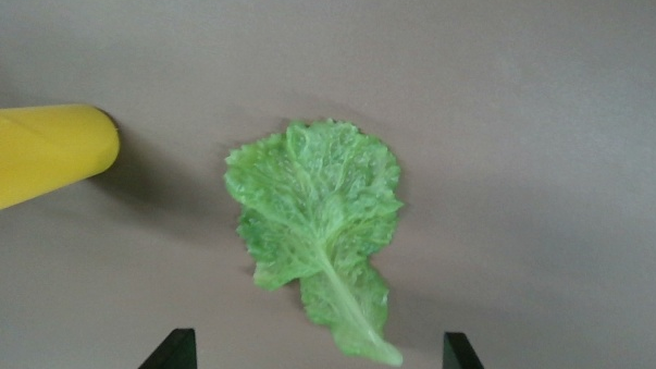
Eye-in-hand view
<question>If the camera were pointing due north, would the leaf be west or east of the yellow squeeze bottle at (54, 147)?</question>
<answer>east</answer>
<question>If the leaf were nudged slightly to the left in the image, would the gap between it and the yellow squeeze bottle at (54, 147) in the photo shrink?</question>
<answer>yes</answer>
